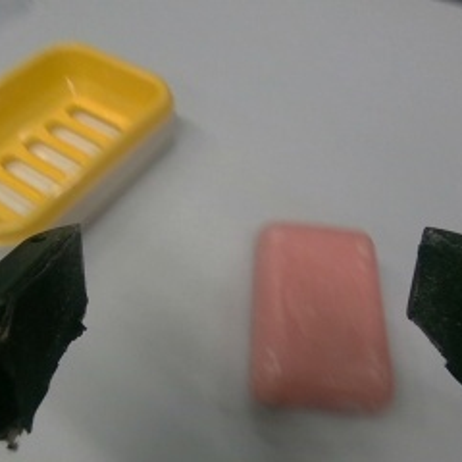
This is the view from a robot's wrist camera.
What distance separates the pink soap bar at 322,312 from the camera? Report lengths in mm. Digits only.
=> 163
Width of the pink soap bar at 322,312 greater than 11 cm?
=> Nope.
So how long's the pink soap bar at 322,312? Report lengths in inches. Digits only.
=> 3.0
